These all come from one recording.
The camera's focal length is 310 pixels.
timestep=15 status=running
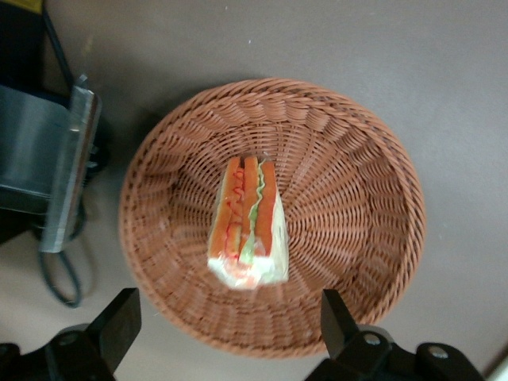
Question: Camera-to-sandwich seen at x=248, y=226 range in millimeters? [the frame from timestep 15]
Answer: Seen from the camera, the sandwich seen at x=248, y=226 lies at a depth of 235 mm.

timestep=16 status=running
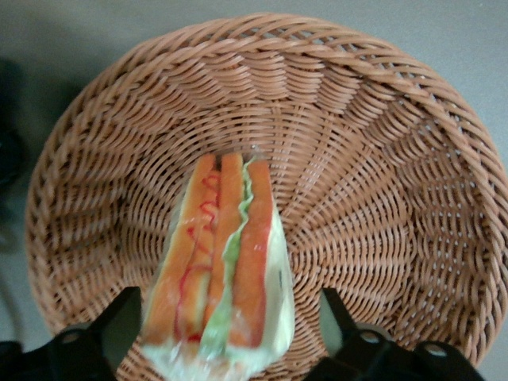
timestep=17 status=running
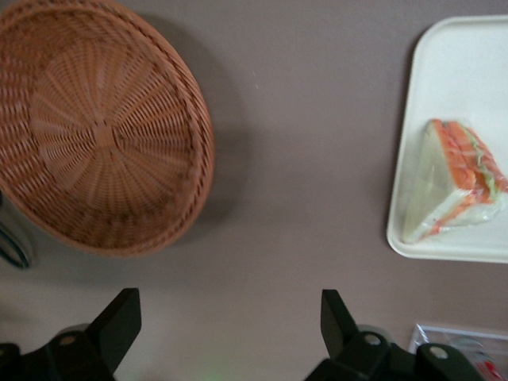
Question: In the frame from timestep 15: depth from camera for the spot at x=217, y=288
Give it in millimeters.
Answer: The spot at x=217, y=288 lies at roughly 366 mm from the camera.

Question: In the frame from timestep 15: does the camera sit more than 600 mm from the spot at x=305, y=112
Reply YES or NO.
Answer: NO.

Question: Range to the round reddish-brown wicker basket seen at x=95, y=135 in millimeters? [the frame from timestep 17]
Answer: The camera sees the round reddish-brown wicker basket seen at x=95, y=135 at a depth of 382 mm.

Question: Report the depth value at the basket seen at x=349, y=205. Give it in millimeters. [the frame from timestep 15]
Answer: The scene depth at the basket seen at x=349, y=205 is 323 mm.

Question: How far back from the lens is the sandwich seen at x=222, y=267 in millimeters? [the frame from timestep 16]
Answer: The range from the camera to the sandwich seen at x=222, y=267 is 127 mm.

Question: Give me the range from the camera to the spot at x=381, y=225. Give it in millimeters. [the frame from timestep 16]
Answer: The range from the camera to the spot at x=381, y=225 is 213 mm.

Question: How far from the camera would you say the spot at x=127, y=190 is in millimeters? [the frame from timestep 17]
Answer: Relative to the camera, the spot at x=127, y=190 sits at a depth of 404 mm.

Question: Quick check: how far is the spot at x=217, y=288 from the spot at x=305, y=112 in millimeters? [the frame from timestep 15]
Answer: The spot at x=217, y=288 and the spot at x=305, y=112 sit about 224 mm from each other.

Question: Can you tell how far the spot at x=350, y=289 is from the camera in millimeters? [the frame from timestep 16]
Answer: The distance between the lens and the spot at x=350, y=289 is 229 mm.

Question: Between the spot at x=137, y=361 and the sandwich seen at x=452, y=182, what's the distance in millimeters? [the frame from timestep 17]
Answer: The distance of the spot at x=137, y=361 from the sandwich seen at x=452, y=182 is about 553 mm.

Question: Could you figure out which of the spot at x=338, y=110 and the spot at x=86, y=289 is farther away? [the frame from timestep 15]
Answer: When the spot at x=338, y=110 and the spot at x=86, y=289 are compared by camera distance, the farther is the spot at x=86, y=289.

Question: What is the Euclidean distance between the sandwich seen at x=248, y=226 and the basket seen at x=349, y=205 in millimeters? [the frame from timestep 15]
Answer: The Euclidean distance from the sandwich seen at x=248, y=226 to the basket seen at x=349, y=205 measures 136 mm.

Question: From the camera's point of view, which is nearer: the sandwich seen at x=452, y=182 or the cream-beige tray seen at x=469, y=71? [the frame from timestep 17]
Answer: When the sandwich seen at x=452, y=182 and the cream-beige tray seen at x=469, y=71 are compared by distance to the camera, the closer is the sandwich.

